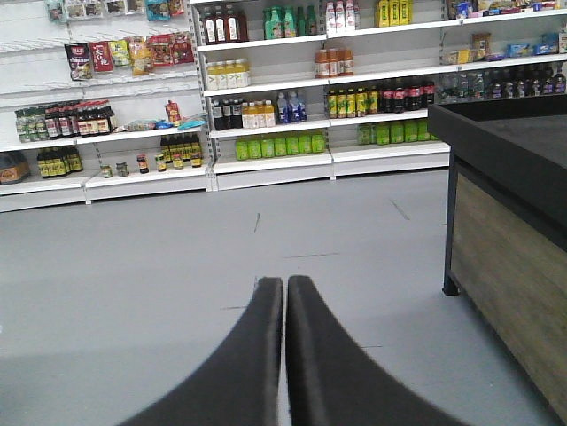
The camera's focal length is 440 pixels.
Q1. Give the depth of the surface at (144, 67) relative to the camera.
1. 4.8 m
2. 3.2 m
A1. 2. 3.2 m

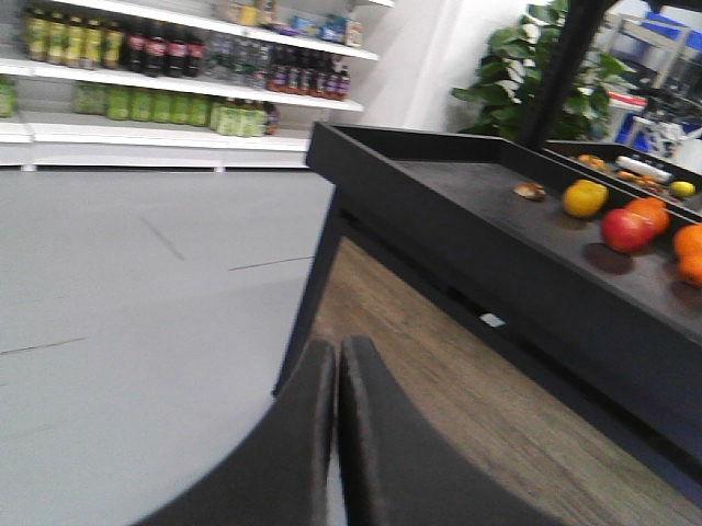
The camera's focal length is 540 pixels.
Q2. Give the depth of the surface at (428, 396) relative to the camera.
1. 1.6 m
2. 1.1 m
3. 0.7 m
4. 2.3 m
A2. 2. 1.1 m

